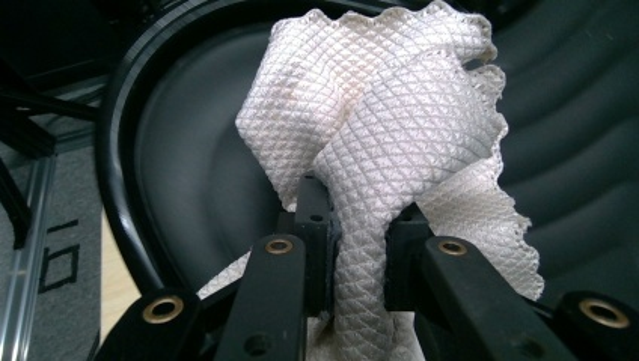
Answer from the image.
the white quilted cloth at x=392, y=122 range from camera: 9.0 centimetres.
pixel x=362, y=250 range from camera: 8.8 centimetres.
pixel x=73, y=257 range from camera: 99.0 centimetres.
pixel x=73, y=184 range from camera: 112.0 centimetres.
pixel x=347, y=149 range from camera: 9.4 centimetres.
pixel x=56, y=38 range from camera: 115.4 centimetres.
